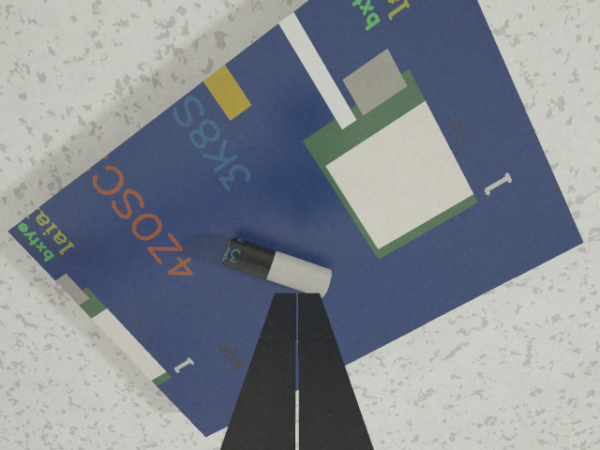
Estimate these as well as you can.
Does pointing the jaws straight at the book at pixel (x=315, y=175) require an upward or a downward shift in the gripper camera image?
up

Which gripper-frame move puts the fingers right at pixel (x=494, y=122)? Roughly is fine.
right: 3 in, up: 2 in and forward: 2 in

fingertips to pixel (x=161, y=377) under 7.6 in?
yes

